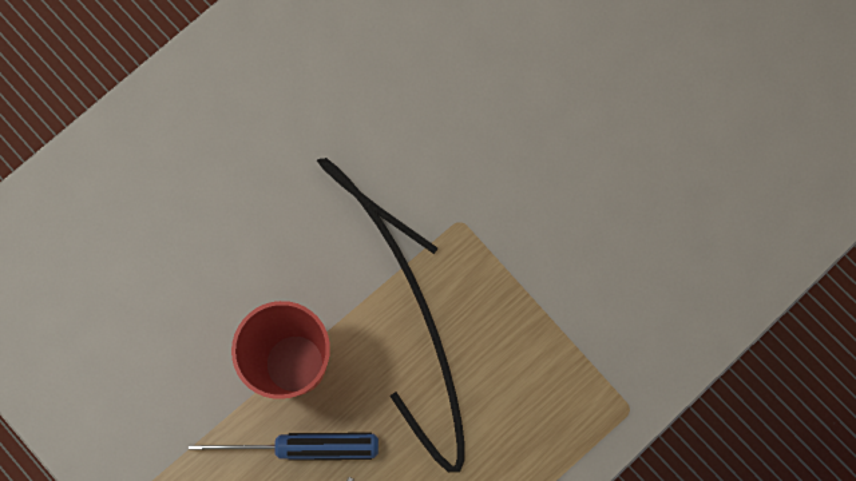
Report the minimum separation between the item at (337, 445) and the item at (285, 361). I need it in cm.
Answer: 2.9cm.
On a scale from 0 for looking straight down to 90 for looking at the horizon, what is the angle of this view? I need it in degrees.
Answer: 12 degrees.
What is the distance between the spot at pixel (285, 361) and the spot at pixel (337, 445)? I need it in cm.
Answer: 8.2cm.
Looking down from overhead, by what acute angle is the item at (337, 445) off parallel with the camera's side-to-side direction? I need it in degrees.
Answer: 1 degree.
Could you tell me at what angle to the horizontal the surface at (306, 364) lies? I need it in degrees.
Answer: 0 degrees.
